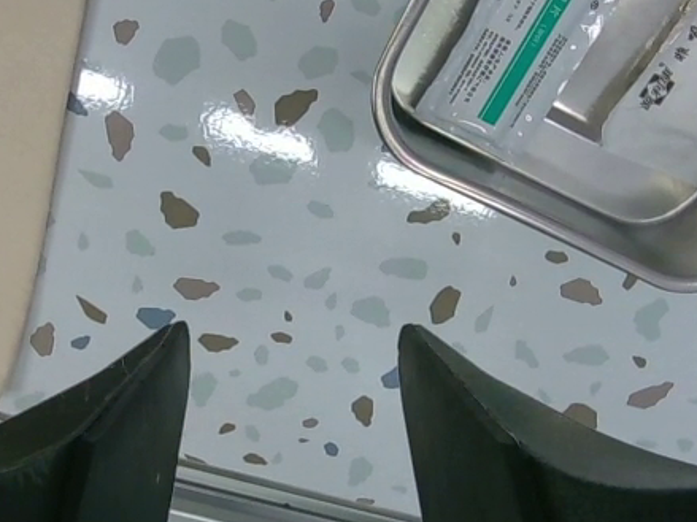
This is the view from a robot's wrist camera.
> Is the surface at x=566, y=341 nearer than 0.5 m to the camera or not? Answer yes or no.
Yes
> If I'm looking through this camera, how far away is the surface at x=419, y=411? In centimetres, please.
The surface at x=419, y=411 has a depth from the camera of 12.5 cm.
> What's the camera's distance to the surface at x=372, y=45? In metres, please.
The surface at x=372, y=45 is at a depth of 0.243 m.
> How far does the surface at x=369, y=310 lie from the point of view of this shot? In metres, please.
Looking through the camera, the surface at x=369, y=310 is about 0.295 m away.
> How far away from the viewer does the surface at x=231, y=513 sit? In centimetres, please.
The z-distance from the camera to the surface at x=231, y=513 is 35.3 cm.
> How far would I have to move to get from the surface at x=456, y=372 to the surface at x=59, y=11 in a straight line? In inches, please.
The real-world distance between the surface at x=456, y=372 and the surface at x=59, y=11 is approximately 8.2 in.
